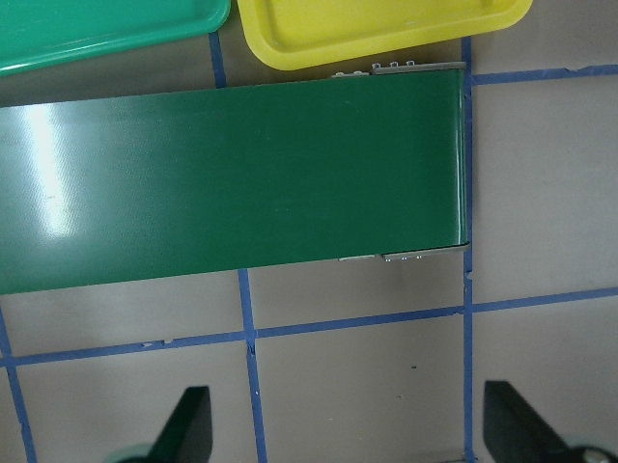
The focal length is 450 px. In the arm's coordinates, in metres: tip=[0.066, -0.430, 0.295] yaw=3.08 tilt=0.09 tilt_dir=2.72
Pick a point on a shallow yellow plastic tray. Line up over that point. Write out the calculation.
Shallow yellow plastic tray: at (293, 34)
Where the gripper would land: (302, 261)
Offset right in the picture ≈ 0.000 m
Offset up in the picture ≈ 0.201 m
Picture right, in the arm's axes = (cos(yaw), sin(yaw)) = (cos(3.08), sin(3.08)) = (-0.998, 0.062)
Picture up, in the arm's axes = (-sin(yaw), cos(yaw)) = (-0.062, -0.998)
Move = offset right · picture right + offset up · picture up = 0.000 · (-0.998, 0.062) + 0.201 · (-0.062, -0.998) = (-0.012, -0.201) m
Goal = tip + move = (0.066, -0.430) + (-0.012, -0.201) = (0.054, -0.631) m
Length of the move = √((-0.012)² + (-0.201)²) = 0.201 m
Lined up before moving (within 0.02 m)? 0.201 ≥ 0.02, so no
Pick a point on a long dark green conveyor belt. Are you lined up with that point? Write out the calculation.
Long dark green conveyor belt: at (209, 180)
Where the gripper would land: (302, 261)
Offset right in the picture ≈ -0.075 m
Offset up in the picture ≈ 0.070 m
Picture right, in the arm's axes = (cos(yaw), sin(yaw)) = (cos(3.08), sin(3.08)) = (-0.998, 0.062)
Picture up, in the arm's axes = (-sin(yaw), cos(yaw)) = (-0.062, -0.998)
Move = offset right · picture right + offset up · picture up = -0.075 · (-0.998, 0.062) + 0.070 · (-0.062, -0.998) = (0.071, -0.075) m
Goal = tip + move = (0.066, -0.430) + (0.071, -0.075) = (0.137, -0.505) m
Length of the move = √(0.071² + (-0.075)²) = 0.103 m
Lined up (within 0.02 m)? 0.103 ≥ 0.02, so no
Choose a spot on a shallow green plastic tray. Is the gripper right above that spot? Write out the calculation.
Shallow green plastic tray: at (48, 33)
Where the gripper would land: (302, 261)
Offset right in the picture ≈ -0.217 m
Offset up in the picture ≈ 0.202 m
Picture right, in the arm's axes = (cos(yaw), sin(yaw)) = (cos(3.08), sin(3.08)) = (-0.998, 0.062)
Picture up, in the arm's axes = (-sin(yaw), cos(yaw)) = (-0.062, -0.998)
Move = offset right · picture right + offset up · picture up = -0.217 · (-0.998, 0.062) + 0.202 · (-0.062, -0.998) = (0.204, -0.215) m
Goal = tip + move = (0.066, -0.430) + (0.204, -0.215) = (0.270, -0.645) m
Length of the move = √(0.204² + (-0.215)²) = 0.296 m
Lined up (within 0.02 m)? 0.296 ≥ 0.02, so no
